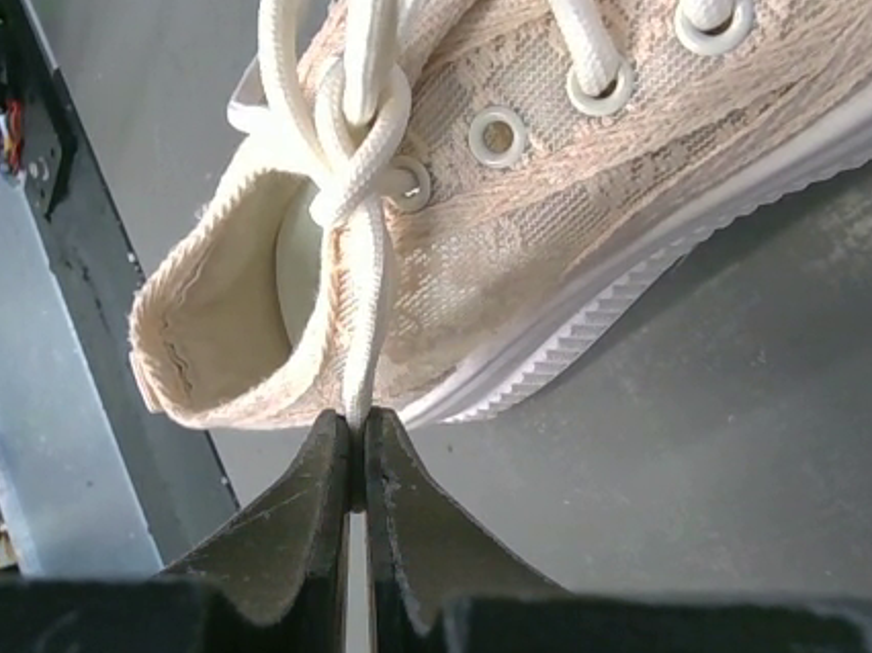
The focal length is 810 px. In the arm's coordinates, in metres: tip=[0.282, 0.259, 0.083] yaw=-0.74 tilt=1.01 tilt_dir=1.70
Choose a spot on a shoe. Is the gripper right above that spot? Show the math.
Shoe: at (805, 3)
Going straight down, the gripper lands at: (465, 391)
Offset right in the picture: about 0.061 m
Offset up in the picture: about 0.072 m
Picture right, in the arm's axes = (cos(yaw), sin(yaw)) = (cos(-0.74), sin(-0.74)) = (0.738, -0.674)
Picture up, in the arm's axes = (-sin(yaw), cos(yaw)) = (0.674, 0.738)
Move = offset right * picture right + offset up * picture up = 0.061 * (0.738, -0.674) + 0.072 * (0.674, 0.738) = (0.094, 0.012) m
Goal = tip + move = (0.282, 0.259) + (0.094, 0.012) = (0.376, 0.271) m
Distance to move = sqrt(0.094^2 + 0.012^2) = 0.095 m
Lined up (within 0.02 m)? 0.095 >= 0.02, so no
